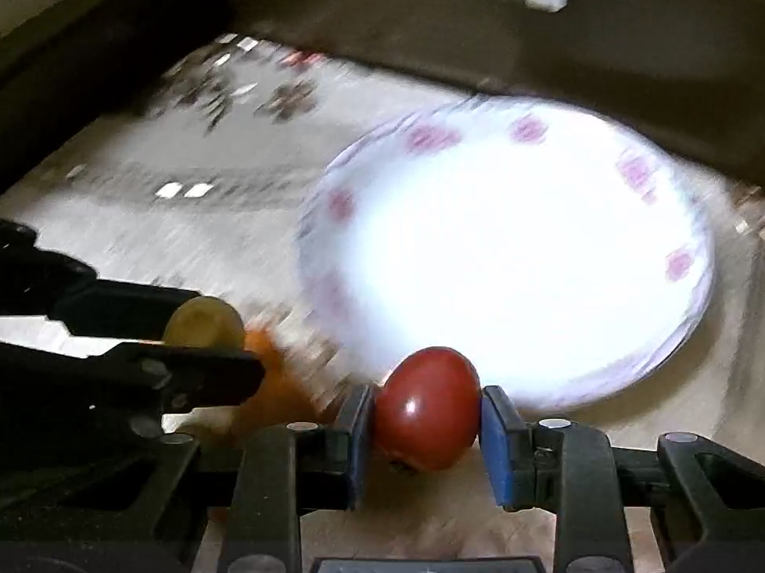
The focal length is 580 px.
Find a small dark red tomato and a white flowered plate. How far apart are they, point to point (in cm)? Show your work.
Small dark red tomato: pixel (429, 399), depth ≈ 13.4 cm
White flowered plate: pixel (529, 236), depth ≈ 27.1 cm
Difference in the image plane ≈ 6.4 cm
Depth difference = 27.1 − 13.4 = 13.7 cm
Distance = √(difference in the image plane² + depth difference²) = √(6.4² + 13.7²) = 15.1 cm
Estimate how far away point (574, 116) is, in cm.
29.2
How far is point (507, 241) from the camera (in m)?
0.270
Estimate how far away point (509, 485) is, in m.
0.098
